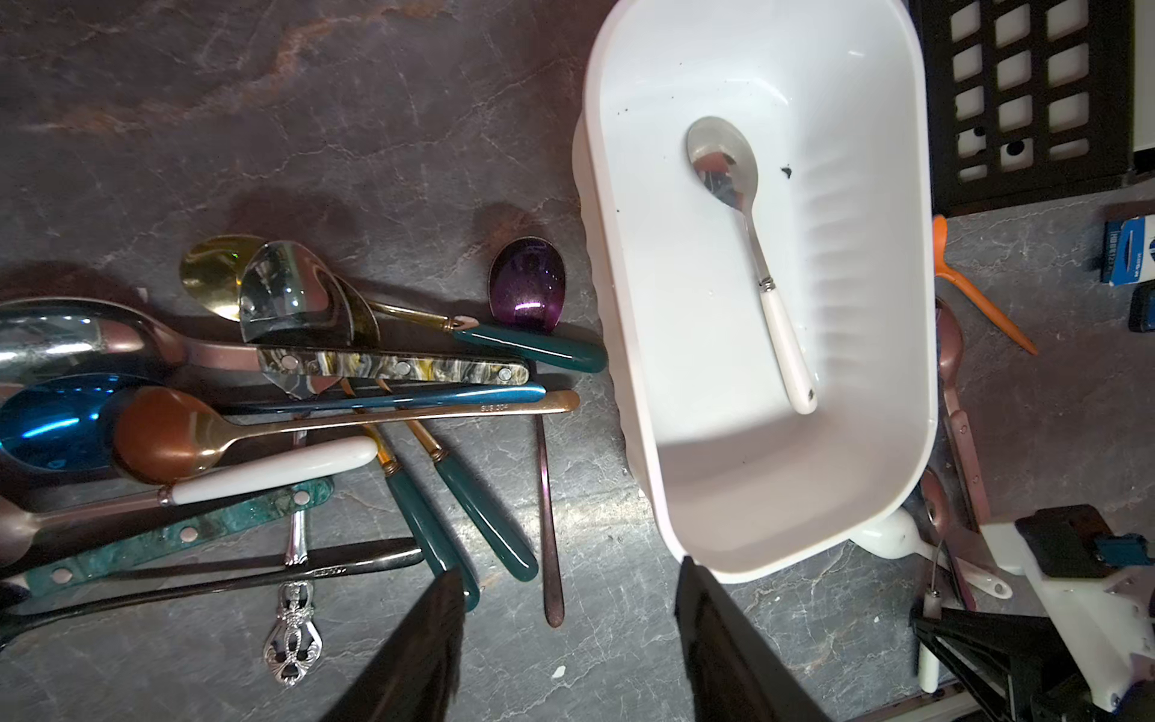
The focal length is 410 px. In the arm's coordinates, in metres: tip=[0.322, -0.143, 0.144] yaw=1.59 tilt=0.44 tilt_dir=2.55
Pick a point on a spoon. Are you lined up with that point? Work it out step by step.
Spoon: pixel (719, 151)
Going straight down, the gripper lands at: (511, 429)
Offset right in the picture ~ 0.117 m
Offset up in the picture ~ 0.142 m
Picture right, in the arm's axes = (cos(yaw), sin(yaw)) = (cos(1.59), sin(1.59)) = (-0.019, 1.000)
Picture up, in the arm's axes = (-sin(yaw), cos(yaw)) = (-1.000, -0.019)
Move = offset right * picture right + offset up * picture up = 0.117 * (-0.019, 1.000) + 0.142 * (-1.000, -0.019) = (-0.144, 0.114) m
Target = tip + move = (0.322, -0.143) + (-0.144, 0.114) = (0.178, -0.029) m
Distance to move = sqrt((-0.144)**2 + 0.114**2) = 0.184 m
Lined up (within 0.02 m)? 0.184 >= 0.02, so no
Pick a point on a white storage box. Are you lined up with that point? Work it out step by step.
White storage box: pixel (760, 479)
Going straight down, the gripper lands at: (511, 429)
Offset right in the picture ~ 0.152 m
Offset up in the picture ~ -0.039 m
Picture right, in the arm's axes = (cos(yaw), sin(yaw)) = (cos(1.59), sin(1.59)) = (-0.019, 1.000)
Picture up, in the arm's axes = (-sin(yaw), cos(yaw)) = (-1.000, -0.019)
Move = offset right * picture right + offset up * picture up = 0.152 * (-0.019, 1.000) + (-0.039) * (-1.000, -0.019) = (0.036, 0.153) m
Target = tip + move = (0.322, -0.143) + (0.036, 0.153) = (0.358, 0.010) m
Distance to move = sqrt(0.036**2 + 0.153**2) = 0.157 m
Lined up (within 0.02 m)? 0.157 >= 0.02, so no
